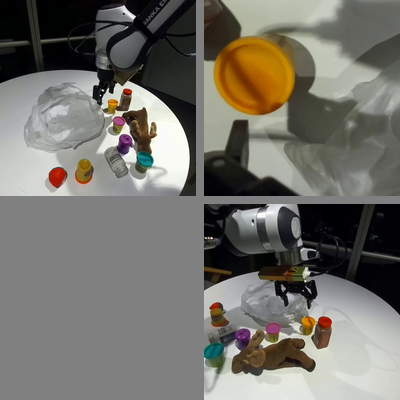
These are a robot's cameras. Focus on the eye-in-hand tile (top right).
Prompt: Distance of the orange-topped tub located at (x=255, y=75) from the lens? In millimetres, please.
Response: 197 millimetres or so.

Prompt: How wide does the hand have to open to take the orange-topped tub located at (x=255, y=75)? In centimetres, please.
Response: About 5.1 centimetres.

